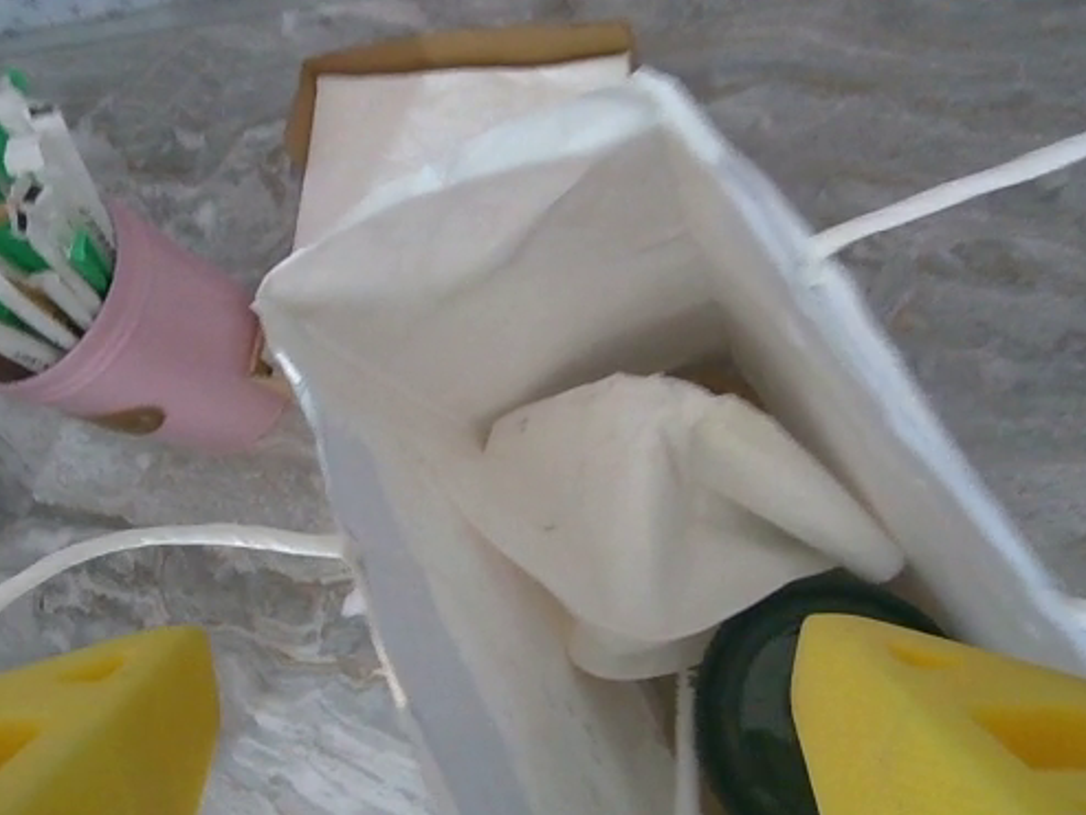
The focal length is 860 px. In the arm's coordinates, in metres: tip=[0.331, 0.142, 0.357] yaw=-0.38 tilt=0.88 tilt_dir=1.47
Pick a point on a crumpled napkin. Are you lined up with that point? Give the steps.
Crumpled napkin: pixel (669, 490)
Where the gripper would land if lowered vertically: (710, 679)
Error right in the image ≈ -0.005 m
Error up in the image ≈ 0.058 m
Image right, in the arm's axes = (cos(yaw), sin(yaw)) = (cos(-0.38), sin(-0.38)) = (0.929, -0.371)
Image up, in the arm's axes = (-sin(yaw), cos(yaw)) = (0.371, 0.929)
Move = error right × image right + error up × image up = -0.005 × (0.929, -0.371) + 0.058 × (0.371, 0.929) = (0.017, 0.056) m
Goal = tip + move = (0.331, 0.142) + (0.017, 0.056) = (0.348, 0.198) m
Distance to move = √(0.017² + 0.056²) = 0.059 m
Lined up (within 0.02 m)? 0.059 ≥ 0.02, so no
